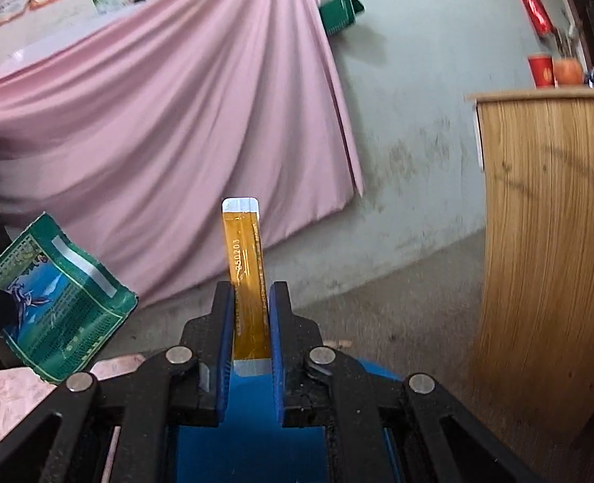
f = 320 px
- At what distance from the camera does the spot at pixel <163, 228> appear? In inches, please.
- 39.7in
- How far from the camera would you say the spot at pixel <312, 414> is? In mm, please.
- 70mm
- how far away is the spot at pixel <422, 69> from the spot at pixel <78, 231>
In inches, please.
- 61.7in
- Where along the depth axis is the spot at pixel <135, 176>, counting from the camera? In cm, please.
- 94.3cm
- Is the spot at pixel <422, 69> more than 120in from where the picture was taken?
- No
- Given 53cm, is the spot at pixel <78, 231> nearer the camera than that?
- No
